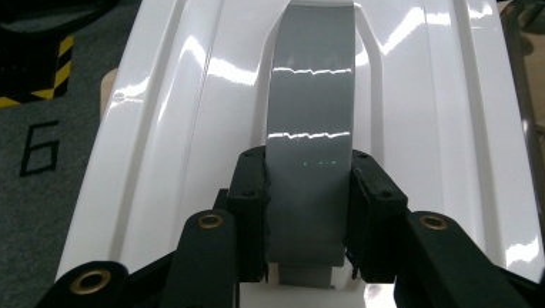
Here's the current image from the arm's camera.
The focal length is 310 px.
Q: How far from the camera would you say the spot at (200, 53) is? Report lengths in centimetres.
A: approx. 20.2 centimetres
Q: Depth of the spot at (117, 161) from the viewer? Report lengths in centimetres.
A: approx. 16.4 centimetres
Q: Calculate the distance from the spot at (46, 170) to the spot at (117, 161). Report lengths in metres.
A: approx. 1.079 metres
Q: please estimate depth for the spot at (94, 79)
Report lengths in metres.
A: approx. 1.211 metres
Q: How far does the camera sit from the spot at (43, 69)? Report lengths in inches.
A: approx. 48.0 inches
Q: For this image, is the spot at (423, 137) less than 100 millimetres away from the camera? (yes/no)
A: no
